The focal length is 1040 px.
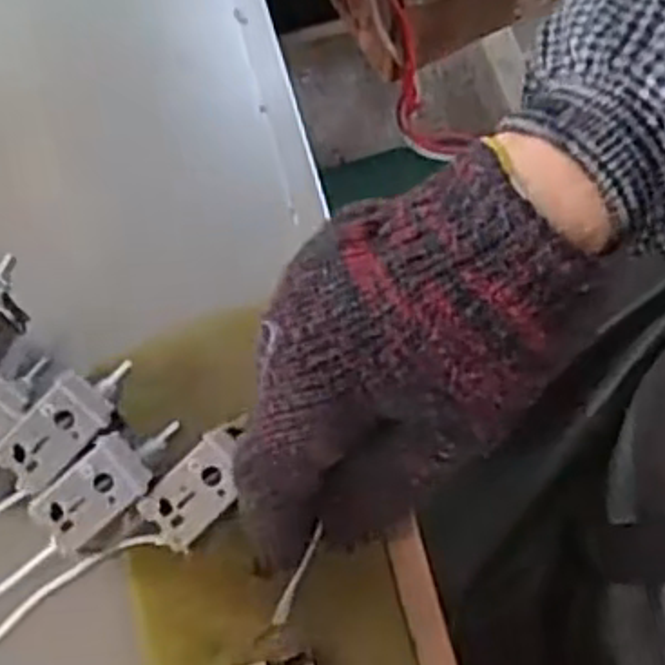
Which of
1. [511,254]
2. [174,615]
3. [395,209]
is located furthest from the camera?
[174,615]

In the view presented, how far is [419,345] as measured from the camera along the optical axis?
0.300 meters

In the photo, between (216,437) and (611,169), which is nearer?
(611,169)

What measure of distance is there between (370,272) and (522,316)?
4.7 cm

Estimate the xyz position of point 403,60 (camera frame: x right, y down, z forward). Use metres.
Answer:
(0.048, -0.184, 0.699)

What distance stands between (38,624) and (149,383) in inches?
3.92

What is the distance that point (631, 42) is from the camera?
311mm

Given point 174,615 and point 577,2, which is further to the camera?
point 174,615

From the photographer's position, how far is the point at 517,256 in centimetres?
29.8

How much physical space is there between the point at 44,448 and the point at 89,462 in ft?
0.054

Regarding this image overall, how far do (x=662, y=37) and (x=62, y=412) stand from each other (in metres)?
0.228

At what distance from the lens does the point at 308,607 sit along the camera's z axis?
1.291 ft

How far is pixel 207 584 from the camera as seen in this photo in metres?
0.401

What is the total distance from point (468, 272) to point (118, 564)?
19.1cm

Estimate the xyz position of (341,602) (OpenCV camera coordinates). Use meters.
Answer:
(0.004, 0.102, 0.396)

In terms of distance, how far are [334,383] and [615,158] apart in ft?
0.347

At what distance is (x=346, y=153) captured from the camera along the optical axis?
1371 mm

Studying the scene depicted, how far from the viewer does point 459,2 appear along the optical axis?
663 millimetres

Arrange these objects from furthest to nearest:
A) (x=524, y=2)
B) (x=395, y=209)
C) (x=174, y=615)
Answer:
(x=524, y=2), (x=174, y=615), (x=395, y=209)

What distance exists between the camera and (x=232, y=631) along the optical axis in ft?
1.299

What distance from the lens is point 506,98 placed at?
49.38 inches

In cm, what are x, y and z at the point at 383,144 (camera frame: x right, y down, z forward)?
(6.7, -24.7, 135.9)

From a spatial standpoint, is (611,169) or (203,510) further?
(203,510)
